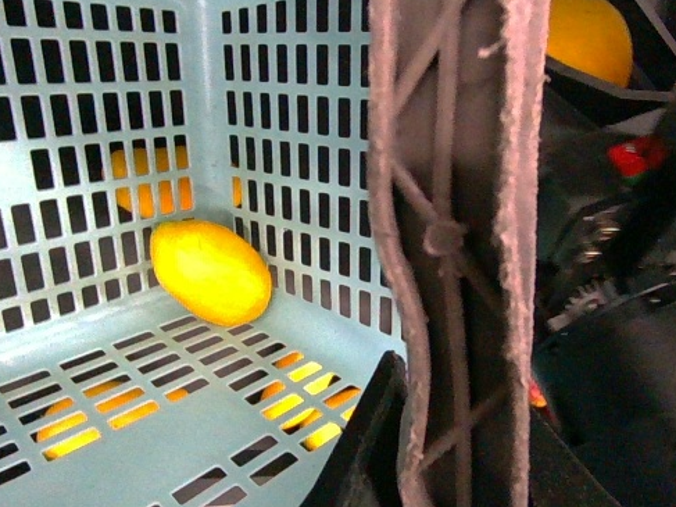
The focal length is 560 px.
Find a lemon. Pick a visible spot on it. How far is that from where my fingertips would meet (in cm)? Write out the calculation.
Where the fingertips would meet: at (430, 366), depth ≈ 10.2 cm
Lemon: at (210, 271), depth ≈ 31.6 cm
Ahead = object depth - fingertip depth = 31.6 - 10.2 = 21.4 cm
Right of the fingertips ≈ -10.7 cm
Down from the fingertips ≈ -0.9 cm
Total distance = √(ahead² + right² + down²) = √(21.4² + (-10.7)² + (-0.9)²) = 23.9 cm
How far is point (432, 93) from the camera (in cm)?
6.9
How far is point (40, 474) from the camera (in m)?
0.233
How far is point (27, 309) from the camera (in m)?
0.296
